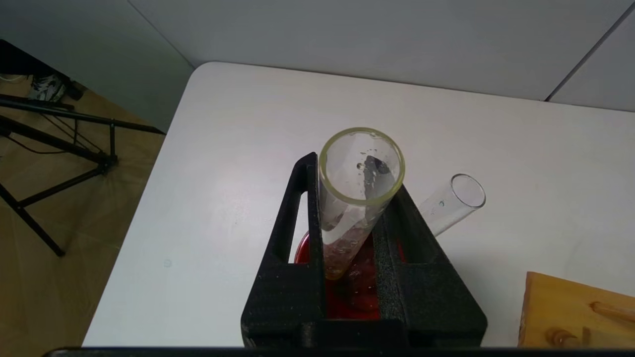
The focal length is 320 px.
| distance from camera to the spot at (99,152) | 136.4 centimetres |
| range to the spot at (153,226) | 35.4 centimetres |
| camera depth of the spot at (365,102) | 34.1 centimetres |
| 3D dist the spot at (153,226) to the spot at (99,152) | 126.4 centimetres |
